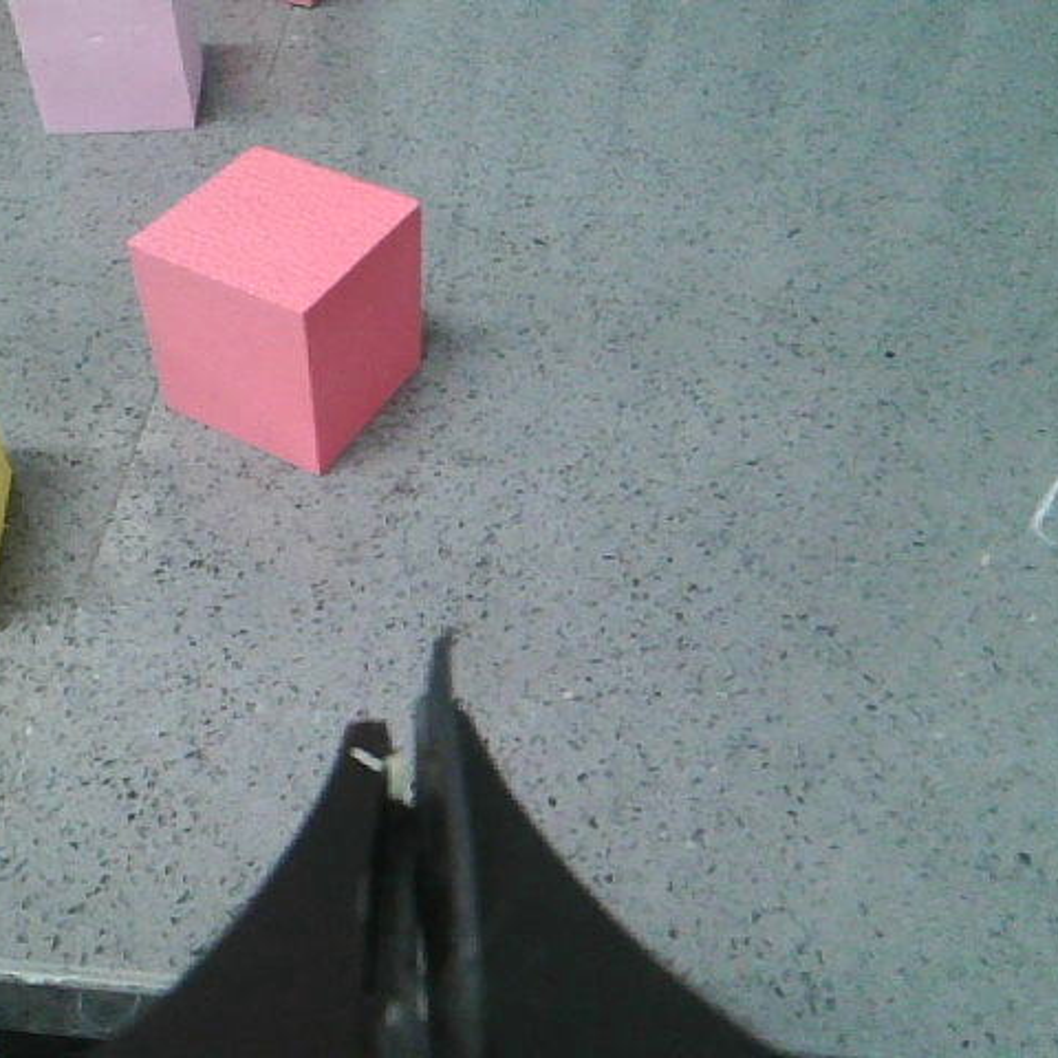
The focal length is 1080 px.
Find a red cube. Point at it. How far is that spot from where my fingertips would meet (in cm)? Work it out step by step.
Where the fingertips would meet: pixel (419, 801), depth ≈ 11.7 cm
Red cube: pixel (278, 281), depth ≈ 28.9 cm
Forward = object depth - fingertip depth = 28.9 - 11.7 = 17.2 cm
Right of the fingertips ≈ -3.3 cm
Down from the fingertips ≈ -9.1 cm
Straight-line distance = √(forward² + right² + down²) = √(17.2² + (-3.3)² + (-9.1)²) = 19.7 cm
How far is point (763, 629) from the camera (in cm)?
28.5
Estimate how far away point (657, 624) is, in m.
0.287
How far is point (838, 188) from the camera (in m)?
0.424
